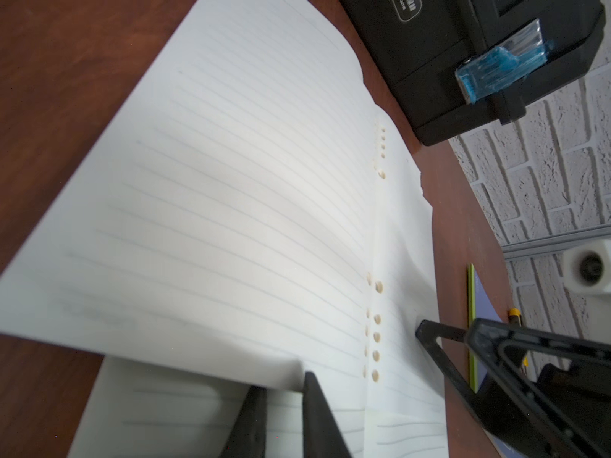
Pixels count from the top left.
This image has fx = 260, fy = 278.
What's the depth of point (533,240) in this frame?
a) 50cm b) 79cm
b)
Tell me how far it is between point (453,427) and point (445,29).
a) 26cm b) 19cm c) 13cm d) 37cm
d)
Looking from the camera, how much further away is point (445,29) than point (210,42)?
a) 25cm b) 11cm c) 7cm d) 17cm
d)
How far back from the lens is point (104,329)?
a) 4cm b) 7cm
b)
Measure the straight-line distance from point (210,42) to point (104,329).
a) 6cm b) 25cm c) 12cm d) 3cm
c)
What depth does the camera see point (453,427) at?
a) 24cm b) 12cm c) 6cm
a)
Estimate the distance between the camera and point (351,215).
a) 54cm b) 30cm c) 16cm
c)
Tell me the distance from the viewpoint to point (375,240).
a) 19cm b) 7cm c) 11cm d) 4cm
a)
